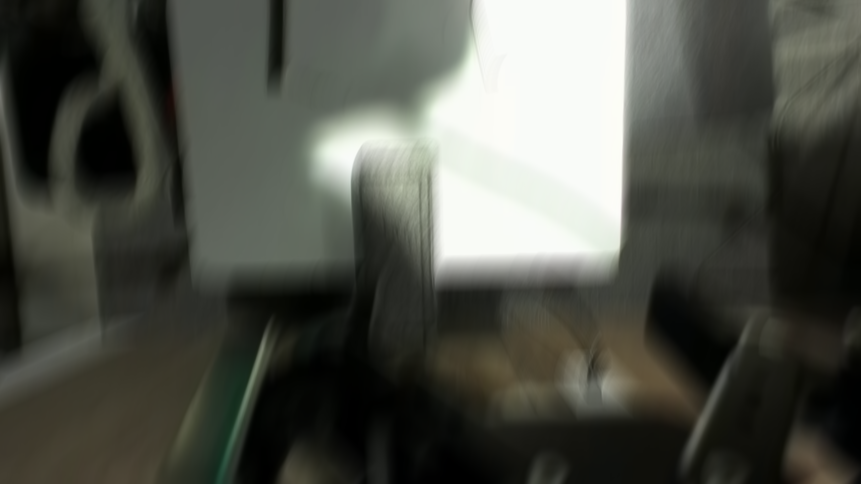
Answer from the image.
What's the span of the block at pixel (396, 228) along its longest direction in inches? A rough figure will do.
~5 inches
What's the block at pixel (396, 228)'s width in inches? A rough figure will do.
~2 inches
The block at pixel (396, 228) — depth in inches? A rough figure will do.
~13 inches
